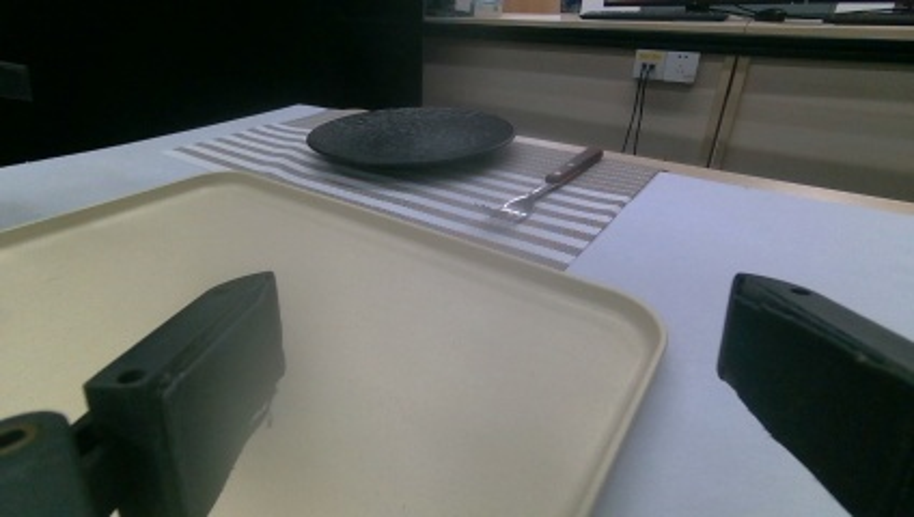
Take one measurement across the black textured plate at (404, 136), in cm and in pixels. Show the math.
Physical size ~ 20.1 cm
Edge pixels: (307, 137), (511, 137)
Size in the image = 511 - 307 = 204 px
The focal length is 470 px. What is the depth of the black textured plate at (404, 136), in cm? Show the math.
Distance = focal length * physical size / size in the image = 470 * 20.1 / 204 = 46.3 cm
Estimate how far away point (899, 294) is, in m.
0.252
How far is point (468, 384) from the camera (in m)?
0.193
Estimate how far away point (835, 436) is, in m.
0.066
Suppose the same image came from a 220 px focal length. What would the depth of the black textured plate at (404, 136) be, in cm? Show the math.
Distance = focal length * physical size / size in the image = 220 * 20.1 / 204 = 21.7 cm
